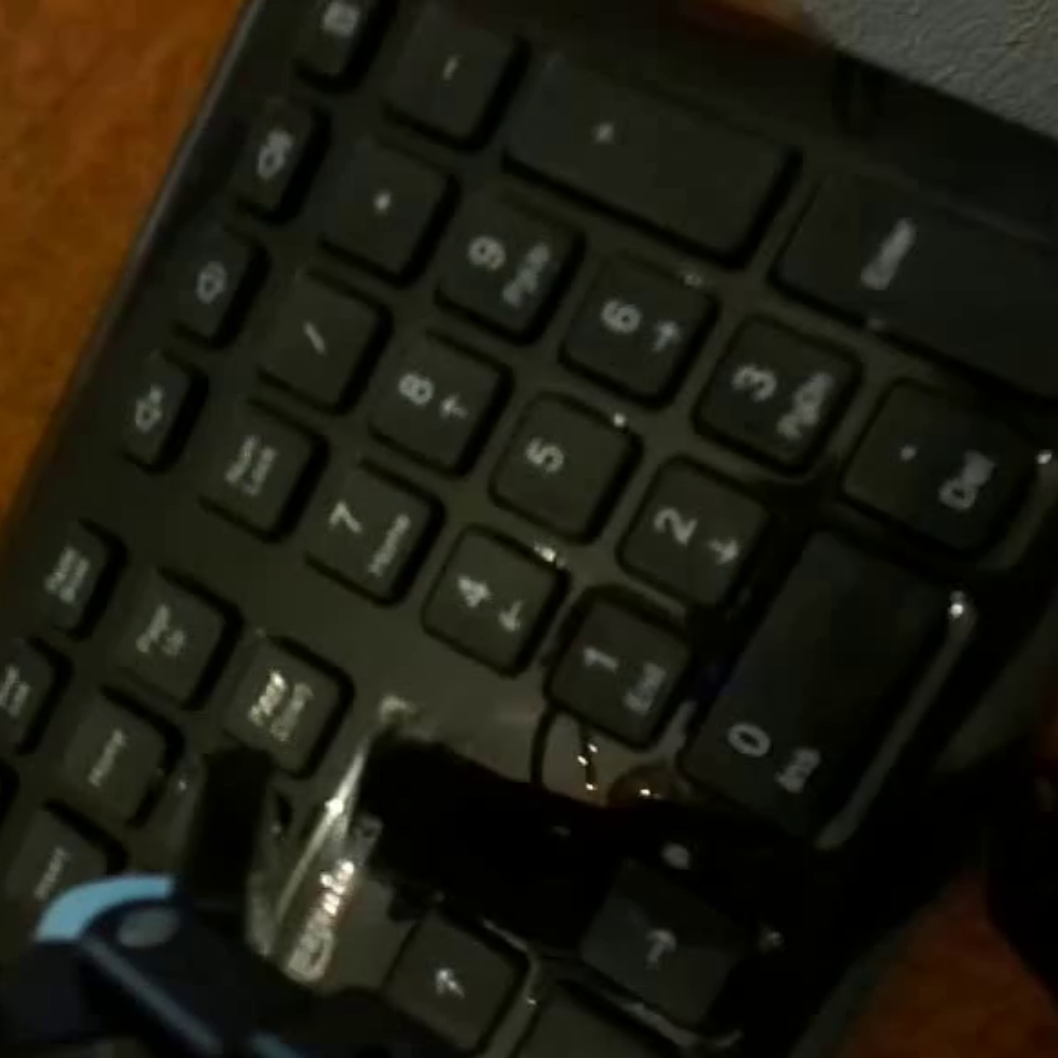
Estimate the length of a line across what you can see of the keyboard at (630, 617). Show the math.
Actual size ≈ 13.4 cm
Endpoints: (80, 364), (987, 782)
Apparent size = sqrt((987 - 80)^2 + (782 - 364)^2) = 999 px
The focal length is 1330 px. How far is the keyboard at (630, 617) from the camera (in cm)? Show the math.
Distance from the camera = focal length * actual size / apparent size = 1330 * 13.4 / 999 = 17.8 cm
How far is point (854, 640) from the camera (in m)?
0.15
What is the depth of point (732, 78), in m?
0.16
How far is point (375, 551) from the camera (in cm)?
17.6
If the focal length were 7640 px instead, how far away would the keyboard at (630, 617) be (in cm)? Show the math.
Distance from the camera = focal length * actual size / apparent size = 7640 * 13.4 / 999 = 102.5 cm
